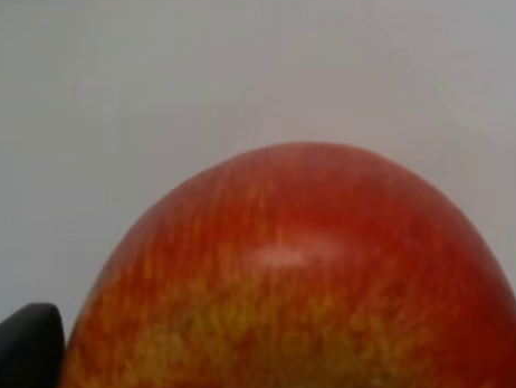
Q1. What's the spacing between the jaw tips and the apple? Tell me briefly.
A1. The apple is located 28 millimetres from the end effector's fingertips.

